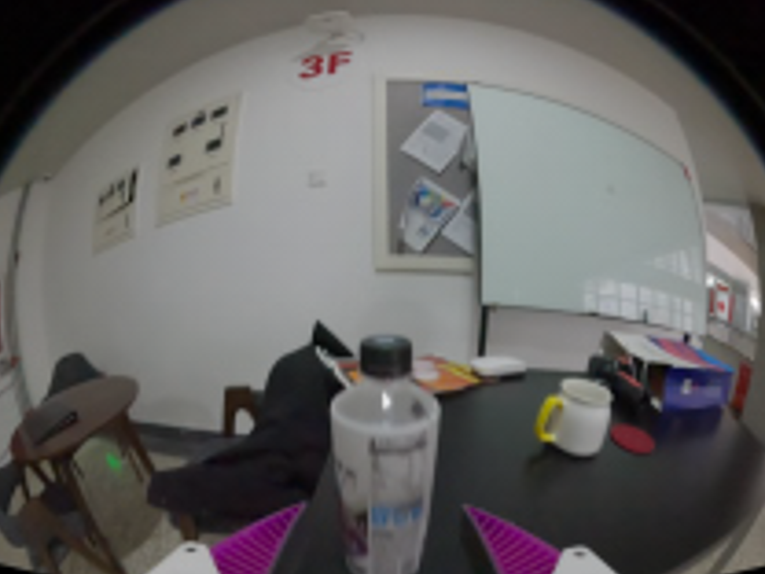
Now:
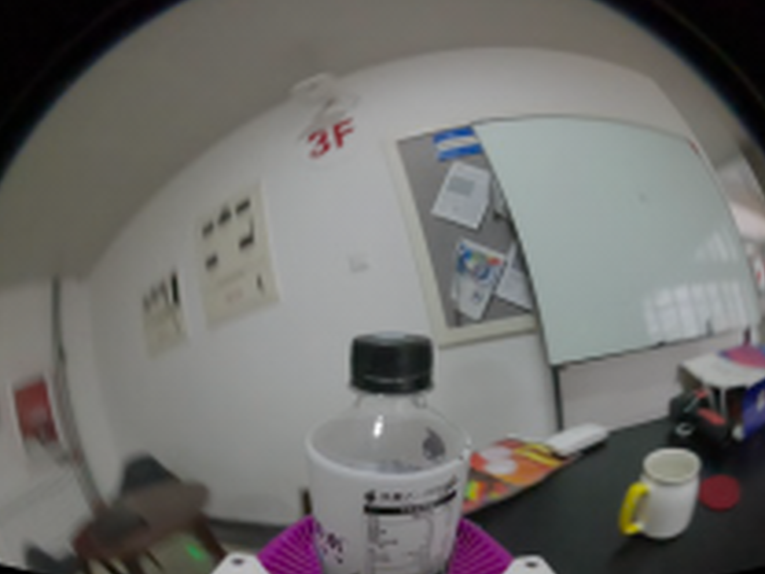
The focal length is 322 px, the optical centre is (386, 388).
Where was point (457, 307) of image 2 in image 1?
[402, 236]
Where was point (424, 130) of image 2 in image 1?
[418, 77]
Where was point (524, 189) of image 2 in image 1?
[497, 149]
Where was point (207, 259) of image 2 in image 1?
[171, 158]
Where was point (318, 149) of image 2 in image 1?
[309, 71]
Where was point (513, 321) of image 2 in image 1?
[453, 261]
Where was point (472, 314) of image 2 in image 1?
[415, 246]
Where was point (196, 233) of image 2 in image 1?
[166, 134]
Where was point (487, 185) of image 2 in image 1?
[461, 137]
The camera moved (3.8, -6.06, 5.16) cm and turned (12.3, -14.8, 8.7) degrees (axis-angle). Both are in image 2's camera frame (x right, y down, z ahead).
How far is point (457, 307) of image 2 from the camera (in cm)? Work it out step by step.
Same point in image 1: (402, 236)
Lens distortion: too large to triangulate
Depth ≈ 128.5 cm
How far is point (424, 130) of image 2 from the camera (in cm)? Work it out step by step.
Same point in image 1: (418, 77)
Lens distortion: too large to triangulate
Depth ≈ 112.1 cm
